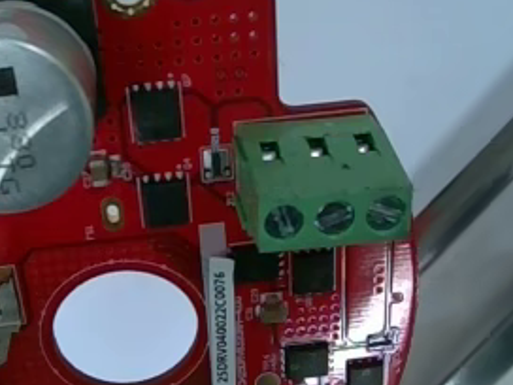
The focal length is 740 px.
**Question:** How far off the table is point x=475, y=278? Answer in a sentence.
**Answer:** It's 0.02 m up.

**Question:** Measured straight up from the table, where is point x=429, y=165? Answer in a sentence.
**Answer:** It's 0.00 m up.

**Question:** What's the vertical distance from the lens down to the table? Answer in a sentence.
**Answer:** The camera is at 0.15 m.

